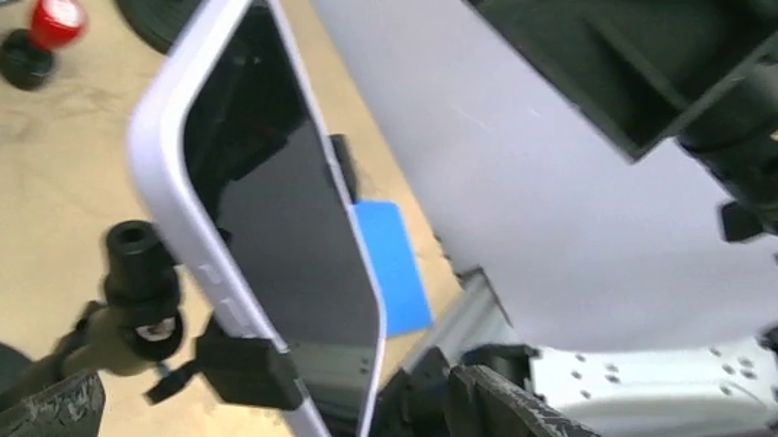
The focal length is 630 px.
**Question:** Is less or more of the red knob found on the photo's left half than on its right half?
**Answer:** more

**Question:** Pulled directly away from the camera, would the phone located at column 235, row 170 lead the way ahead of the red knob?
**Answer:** no

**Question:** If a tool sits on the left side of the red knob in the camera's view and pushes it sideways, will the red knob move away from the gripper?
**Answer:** no

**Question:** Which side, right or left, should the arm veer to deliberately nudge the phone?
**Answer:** left

